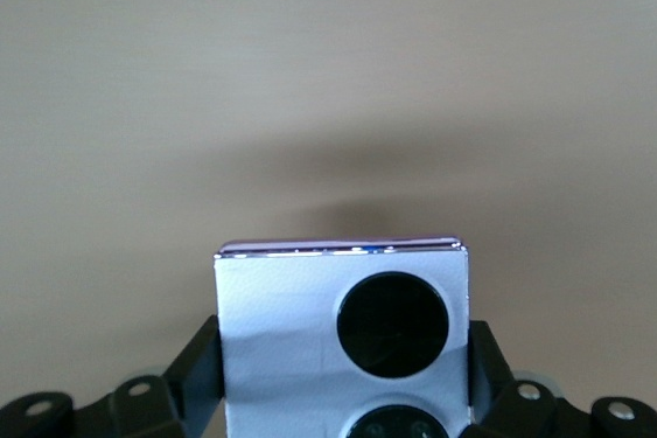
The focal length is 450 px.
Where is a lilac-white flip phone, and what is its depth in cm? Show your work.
Pixel: (343, 333)
Endpoints: (220, 339), (466, 336)
Size in pixels = √((466 − 220)² + (339 − 336)²) = 246 px
Physical size ≈ 7.7 cm
Depth = focal length × physical size / size in pixels = 450 × 7.7 / 246 = 14.1 cm
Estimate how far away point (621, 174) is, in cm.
27.3
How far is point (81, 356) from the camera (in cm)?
25.2
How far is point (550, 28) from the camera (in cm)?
25.5
